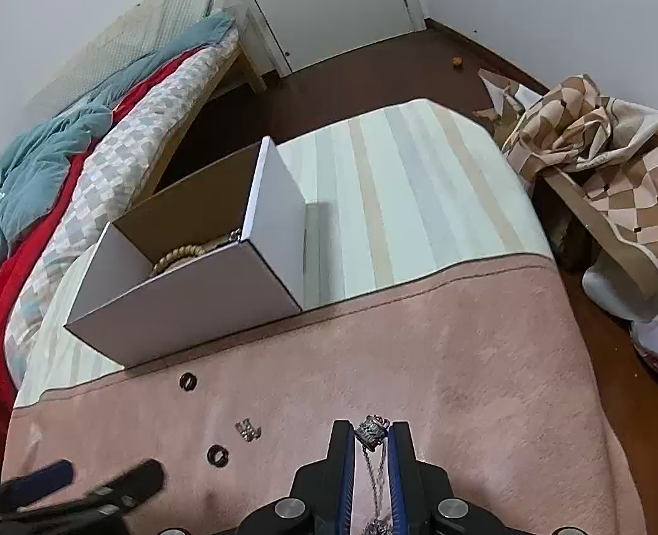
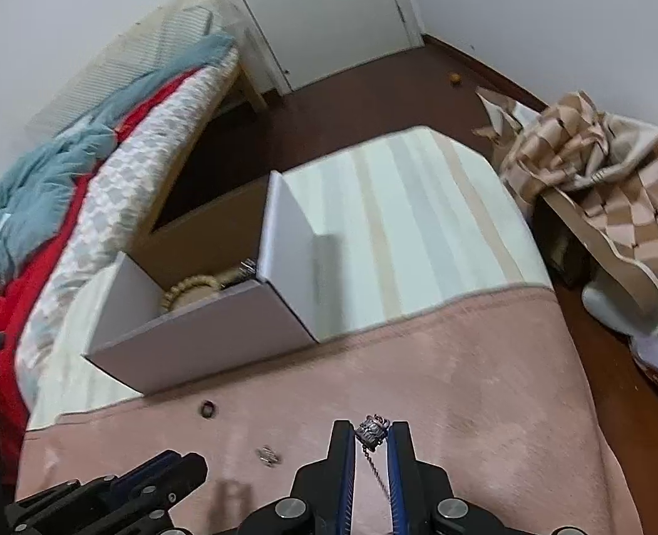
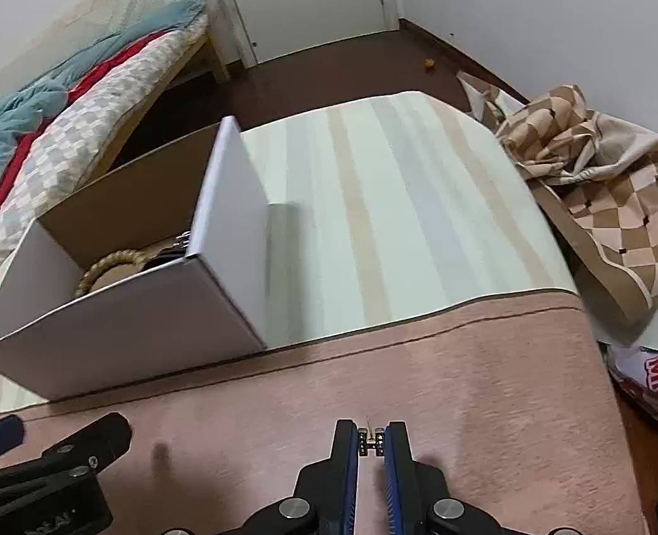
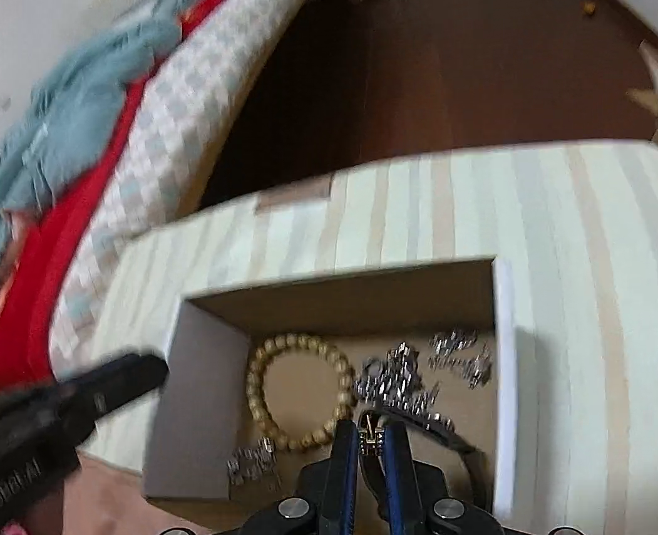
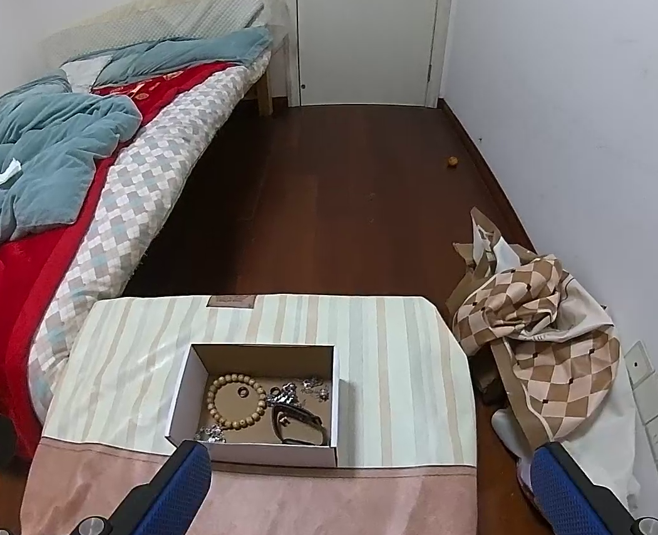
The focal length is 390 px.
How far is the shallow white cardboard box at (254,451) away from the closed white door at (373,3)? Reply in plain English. Straight-line distance, the shallow white cardboard box at (254,451) to the closed white door at (373,3): 224.6 cm.
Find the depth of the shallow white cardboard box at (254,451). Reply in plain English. The camera is separated from the shallow white cardboard box at (254,451) by 35.1 cm.
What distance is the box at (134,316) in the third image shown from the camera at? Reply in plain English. The distance from the camera to the box at (134,316) in the third image shown is 15.0 cm.
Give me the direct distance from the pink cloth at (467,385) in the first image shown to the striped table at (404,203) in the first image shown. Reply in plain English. The straight-line distance between the pink cloth at (467,385) in the first image shown and the striped table at (404,203) in the first image shown is 14.6 cm.
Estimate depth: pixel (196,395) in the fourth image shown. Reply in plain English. The z-distance from the camera to pixel (196,395) in the fourth image shown is 20.9 cm.
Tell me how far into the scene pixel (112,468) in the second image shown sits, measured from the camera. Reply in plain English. The z-distance from the camera to pixel (112,468) in the second image shown is 25.8 cm.
